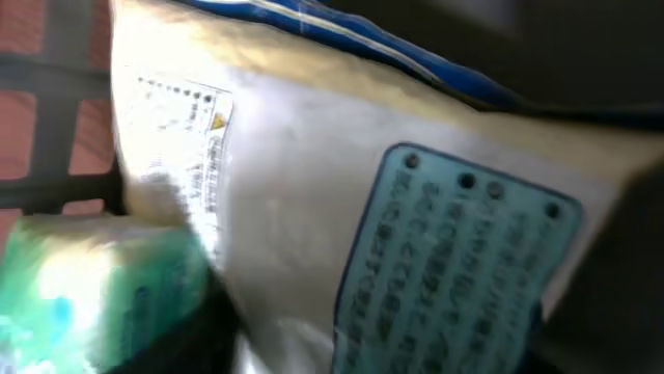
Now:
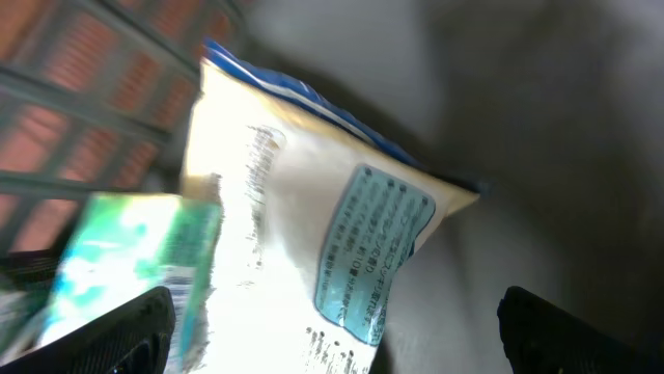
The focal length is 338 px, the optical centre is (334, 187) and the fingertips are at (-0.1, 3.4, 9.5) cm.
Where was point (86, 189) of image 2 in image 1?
[27, 188]
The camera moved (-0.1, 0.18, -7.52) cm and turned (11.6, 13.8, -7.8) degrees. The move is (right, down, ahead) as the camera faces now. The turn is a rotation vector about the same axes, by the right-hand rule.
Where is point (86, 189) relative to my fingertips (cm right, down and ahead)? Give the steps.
In image 1: (27, 188)
Lens distortion: small
With the camera's turn undone = (27, 188) rotated by (-11.6, -13.8, 7.8) degrees = (-174, 206)
Disparity in x = -174 - 86 = -260 px
Pixels from centre = -174 - 334 = -508 px
Depth = (focal length * move right - pixels from centre * move ahead) / disparity = (338 * (-0.1) - (-508) * (-7.52)) / (-260) = (-33.8 - 3820.16) / (-260) = -3853.96 / (-260) = 14.8 cm
Right of the camera = (x - centre x) * depth / focal length = (86 - 334) * 14.8 / 338 = -10.9 cm
Down from the camera = (y - centre y) * depth / focal length = (189 - 187) * 14.8 / 338 = 0.1 cm
Offset = (right, down, depth) - fingertips = (-10.9, 0.1, 14.8) - (-0.1, 3.4, 9.5) = (-10.8, -3.3, 5.3) cm
Between the fingers? no
